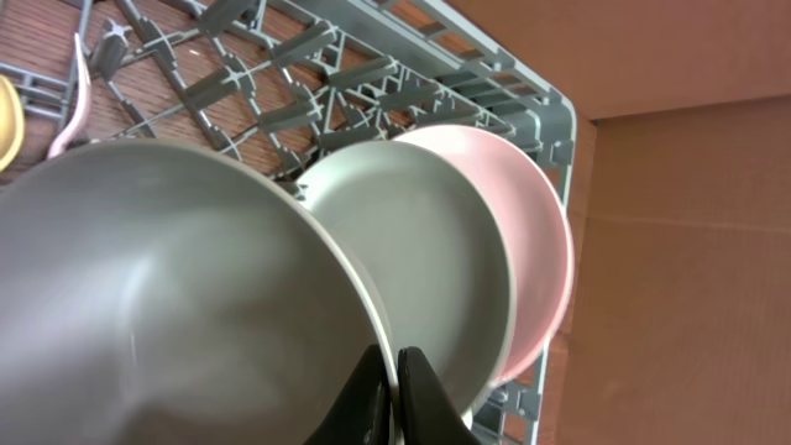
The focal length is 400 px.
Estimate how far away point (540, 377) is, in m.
0.435
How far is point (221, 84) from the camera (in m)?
0.216
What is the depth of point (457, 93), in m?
0.436
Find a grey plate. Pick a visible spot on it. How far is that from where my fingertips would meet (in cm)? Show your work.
Where the fingertips would meet: pixel (391, 367), depth ≈ 9.5 cm
Grey plate: pixel (399, 208), depth ≈ 26.0 cm
Ahead = object depth − fingertip depth = 26.0 − 9.5 = 16.5 cm
Right of the fingertips ≈ 0.5 cm
Down from the fingertips ≈ -4.3 cm
Total distance = √(ahead² + right² + down²) = √(16.5² + 0.5² + (-4.3)²) = 17.1 cm
